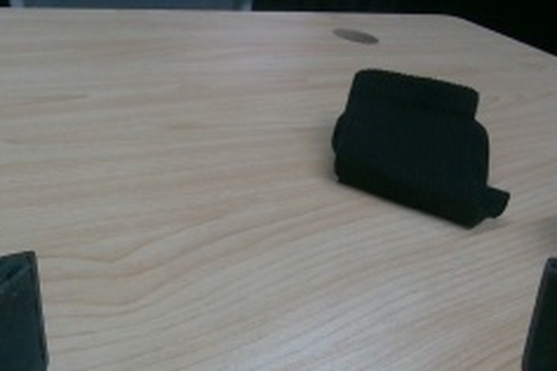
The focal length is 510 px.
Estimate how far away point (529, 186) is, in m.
0.31
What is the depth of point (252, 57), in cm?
43.2
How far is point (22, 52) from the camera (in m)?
0.36
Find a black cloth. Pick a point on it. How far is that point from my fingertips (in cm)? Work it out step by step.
Where the fingertips would meet: at (283, 287), depth ~ 11.2 cm
Black cloth: at (407, 142), depth ~ 27.2 cm
Forward = object depth - fingertip depth = 27.2 - 11.2 = 16.0 cm
Right of the fingertips ~ 8.2 cm
Down from the fingertips ~ -6.9 cm
Distance = sqrt(forward**2 + right**2 + down**2) = sqrt(16.0**2 + 8.2**2 + (-6.9)**2) = 19.3 cm
